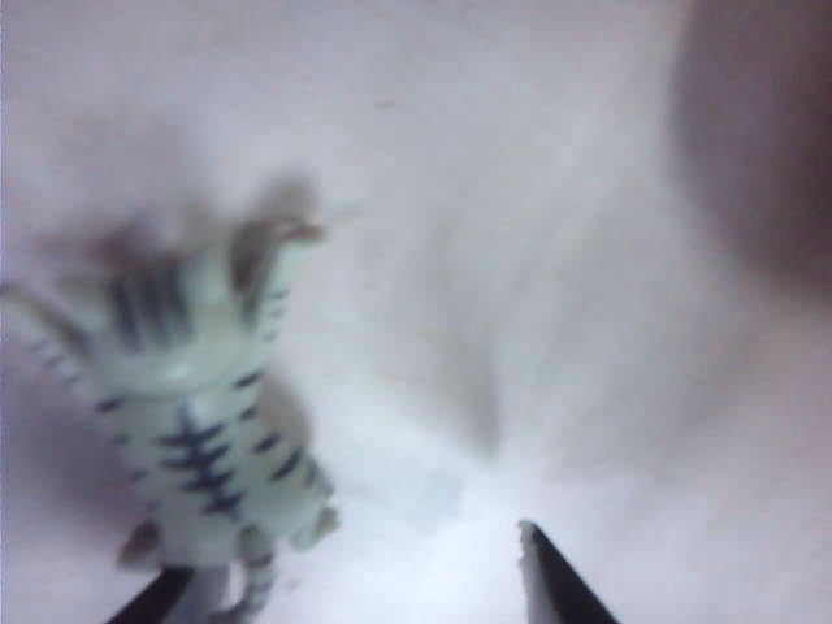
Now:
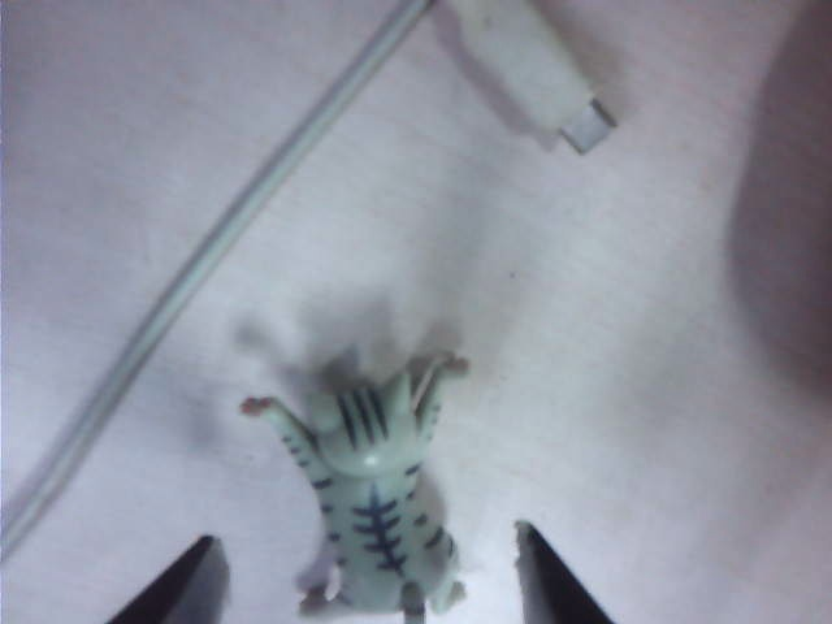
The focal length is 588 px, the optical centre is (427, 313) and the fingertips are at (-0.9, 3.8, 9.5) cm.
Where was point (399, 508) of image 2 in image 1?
[229, 433]
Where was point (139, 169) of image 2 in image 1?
out of view
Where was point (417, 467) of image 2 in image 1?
[258, 374]
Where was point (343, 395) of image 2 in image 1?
[124, 281]
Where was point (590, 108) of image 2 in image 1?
out of view
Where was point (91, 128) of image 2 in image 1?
out of view
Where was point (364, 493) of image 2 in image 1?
[172, 416]
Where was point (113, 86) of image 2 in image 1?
out of view
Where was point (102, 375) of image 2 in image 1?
out of view
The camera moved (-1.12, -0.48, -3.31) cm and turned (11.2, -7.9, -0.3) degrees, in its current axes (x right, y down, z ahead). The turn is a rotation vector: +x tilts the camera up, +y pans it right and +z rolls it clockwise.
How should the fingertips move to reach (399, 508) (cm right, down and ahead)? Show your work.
Same point in image 1: (229, 433)
Lens distortion: small
Corrected for the turn = (229, 433) rotated by (-11.2, 7.9, 0.3) degrees = (306, 552)
Disparity in x = 306 − 399 = -93 px
Pixels from centre = 306 − 427 = -121 px
Depth = (focal length × move right − pixels from centre × move ahead) ÷ disparity = (588 × (-1.12) − (-121) × (-3.31)) ÷ (-93) = (-658.56 − 400.51) ÷ (-93) = -1059.07 ÷ (-93) = 11.4 cm
Right of the camera = (x − centre x) × depth ÷ focal length = (399 − 427) × 11.4 ÷ 588 = -0.5 cm
Down from the camera = (y − centre y) × depth ÷ focal length = (508 − 313) × 11.4 ÷ 588 = 3.8 cm
From the fingertips = (right, down, depth) − fingertips = (-0.5, 3.8, 11.4) − (-0.9, 3.8, 9.5) = (0.4, 0.0, 1.9) cm
Between the fingers? no
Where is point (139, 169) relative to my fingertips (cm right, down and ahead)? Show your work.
Same point in image 1: out of view, so can't triangulate
Depth by eye ≈ 10.8 cm
Right of the camera = (x − centre x) × depth ÷ focal length = (139 − 427) × 10.8 ÷ 588 = -5.3 cm
Down from the camera = (y − centre y) × depth ÷ focal length = (169 − 313) × 10.8 ÷ 588 = -2.6 cm
From the fingertips = (right, down, depth) − fingertips = (-5.3, -2.6, 10.8) − (-0.9, 3.8, 9.5) = (-4.4, -6.4, 1.3) cm
Between the fingers? no
